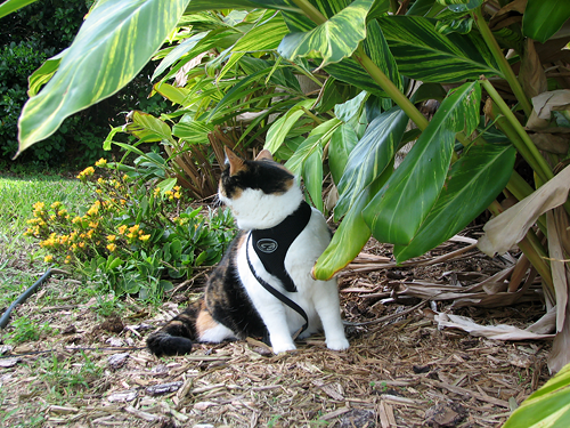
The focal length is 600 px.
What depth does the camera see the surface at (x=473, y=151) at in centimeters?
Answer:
It's 94 centimeters away.
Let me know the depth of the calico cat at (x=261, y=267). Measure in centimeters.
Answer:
That's 117 centimeters.
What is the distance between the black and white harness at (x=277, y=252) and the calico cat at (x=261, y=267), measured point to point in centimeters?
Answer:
Best guess: 5 centimeters.
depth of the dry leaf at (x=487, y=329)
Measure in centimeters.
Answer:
106 centimeters, roughly.
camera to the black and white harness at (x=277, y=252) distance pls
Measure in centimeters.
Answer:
Looks like 114 centimeters.
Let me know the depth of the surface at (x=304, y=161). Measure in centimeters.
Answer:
Looks like 124 centimeters.
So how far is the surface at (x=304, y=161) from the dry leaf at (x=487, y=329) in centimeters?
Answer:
Just about 48 centimeters.
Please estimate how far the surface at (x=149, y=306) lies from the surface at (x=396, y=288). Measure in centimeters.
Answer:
About 58 centimeters apart.
